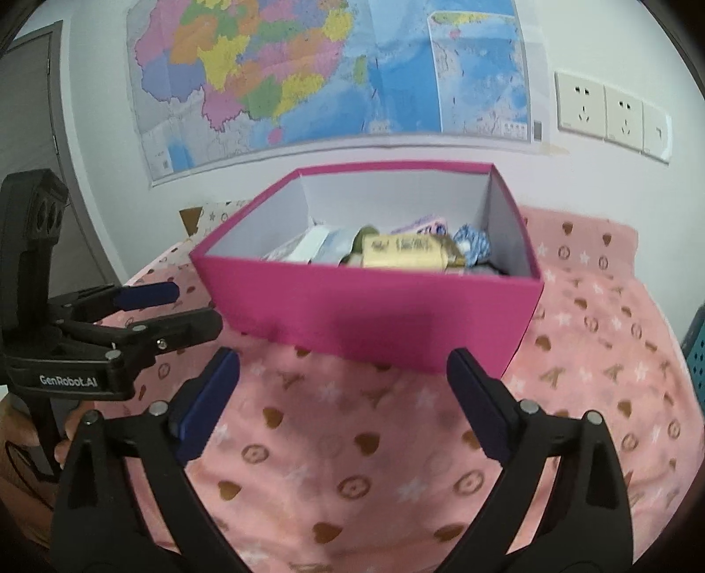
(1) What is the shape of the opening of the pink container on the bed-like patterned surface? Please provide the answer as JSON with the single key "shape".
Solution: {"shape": "rectangular"}
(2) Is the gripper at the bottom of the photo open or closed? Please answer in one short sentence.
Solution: The gripper is open.
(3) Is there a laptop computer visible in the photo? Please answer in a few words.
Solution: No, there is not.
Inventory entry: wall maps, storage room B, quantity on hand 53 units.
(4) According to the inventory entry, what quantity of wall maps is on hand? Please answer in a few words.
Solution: 53 units
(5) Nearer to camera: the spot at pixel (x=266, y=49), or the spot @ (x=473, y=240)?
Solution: the spot @ (x=473, y=240)
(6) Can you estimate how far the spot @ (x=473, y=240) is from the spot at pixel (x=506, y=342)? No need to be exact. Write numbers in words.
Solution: twelve centimetres
